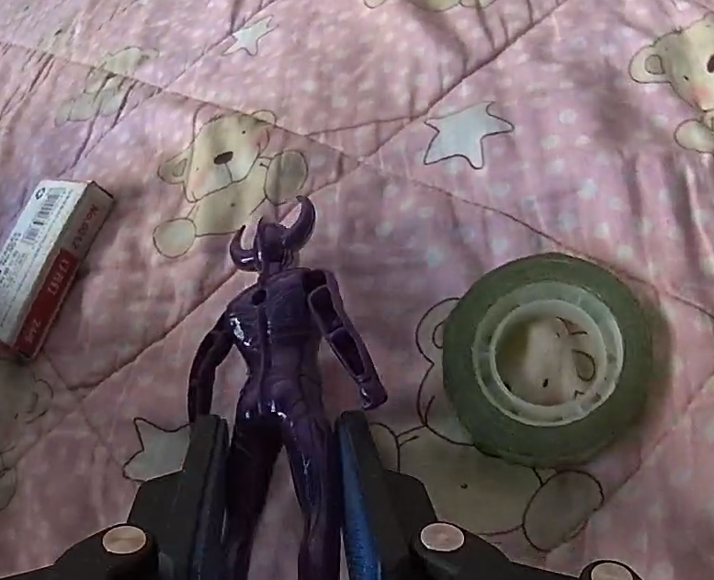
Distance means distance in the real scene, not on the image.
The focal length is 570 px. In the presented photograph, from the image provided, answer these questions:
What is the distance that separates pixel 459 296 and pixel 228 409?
0.222ft

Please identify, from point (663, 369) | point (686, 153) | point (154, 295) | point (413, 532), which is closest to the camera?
point (413, 532)

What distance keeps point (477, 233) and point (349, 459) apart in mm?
72

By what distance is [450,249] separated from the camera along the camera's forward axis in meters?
0.148

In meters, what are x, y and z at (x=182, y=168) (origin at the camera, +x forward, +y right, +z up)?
(0.202, -0.065, 0.046)

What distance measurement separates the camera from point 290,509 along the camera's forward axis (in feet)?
0.417

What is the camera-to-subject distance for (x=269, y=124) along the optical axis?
19.6 cm

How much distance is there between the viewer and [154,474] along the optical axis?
142mm

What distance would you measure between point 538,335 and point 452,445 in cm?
3.2

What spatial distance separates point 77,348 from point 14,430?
0.128 feet

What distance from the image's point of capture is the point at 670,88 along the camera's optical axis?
148 mm

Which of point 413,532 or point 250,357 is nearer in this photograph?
point 413,532

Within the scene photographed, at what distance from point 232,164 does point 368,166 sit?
53 millimetres

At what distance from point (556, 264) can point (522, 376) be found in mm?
28

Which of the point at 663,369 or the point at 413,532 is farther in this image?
the point at 663,369

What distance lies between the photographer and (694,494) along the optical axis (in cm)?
9.9

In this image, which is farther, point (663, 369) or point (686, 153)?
point (686, 153)

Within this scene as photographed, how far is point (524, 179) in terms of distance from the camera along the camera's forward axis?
0.493ft

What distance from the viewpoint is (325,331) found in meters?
0.130

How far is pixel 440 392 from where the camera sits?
13.0 cm

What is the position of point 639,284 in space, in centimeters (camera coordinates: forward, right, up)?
(12.4, 6.8, 0.1)

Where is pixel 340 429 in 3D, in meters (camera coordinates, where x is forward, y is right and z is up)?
(0.111, -0.003, -0.028)

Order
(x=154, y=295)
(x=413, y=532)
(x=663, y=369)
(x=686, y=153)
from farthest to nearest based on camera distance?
(x=154, y=295) → (x=686, y=153) → (x=663, y=369) → (x=413, y=532)
